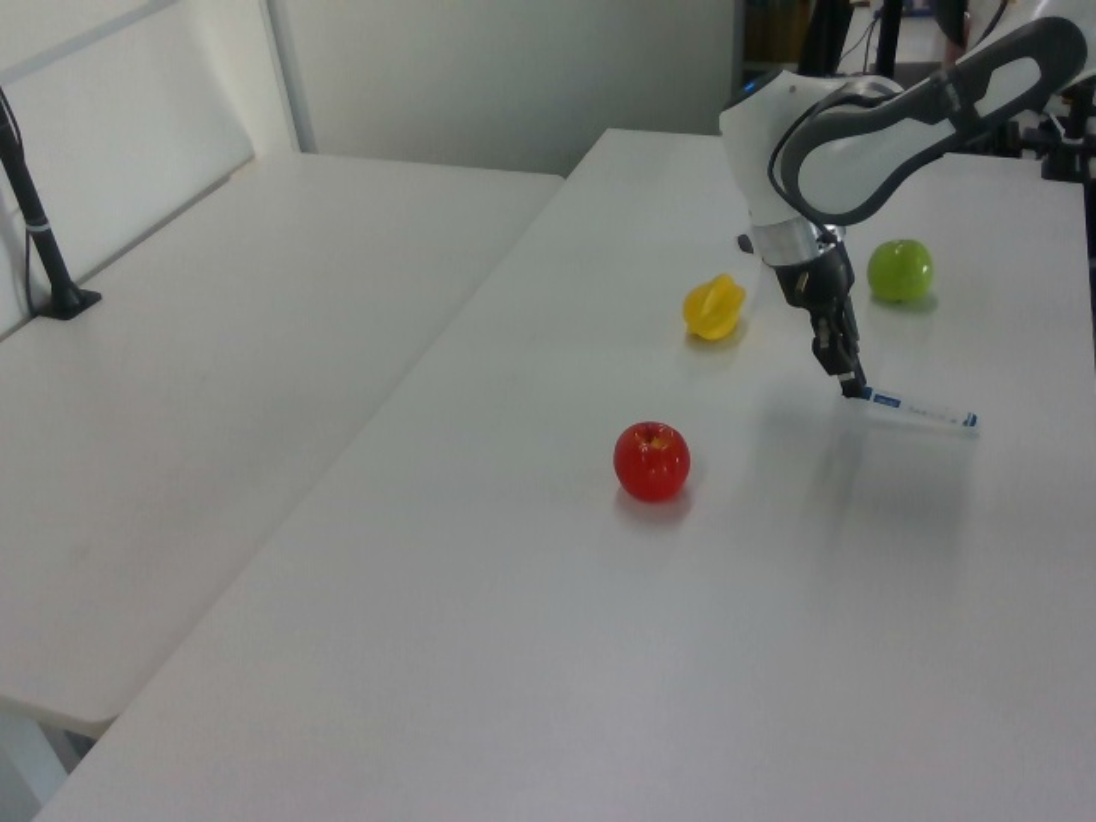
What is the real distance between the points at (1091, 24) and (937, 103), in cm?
12.3
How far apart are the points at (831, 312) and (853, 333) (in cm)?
6.5
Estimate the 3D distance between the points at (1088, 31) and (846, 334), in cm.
37.8
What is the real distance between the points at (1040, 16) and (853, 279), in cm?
32.6
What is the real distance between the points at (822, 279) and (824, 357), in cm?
8.0
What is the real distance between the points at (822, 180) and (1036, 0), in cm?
21.1
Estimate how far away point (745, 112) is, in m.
1.00
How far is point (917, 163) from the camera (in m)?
0.89
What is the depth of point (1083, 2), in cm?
81.6
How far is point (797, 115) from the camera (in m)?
1.00
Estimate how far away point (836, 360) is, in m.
1.09
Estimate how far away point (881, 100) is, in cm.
95.2
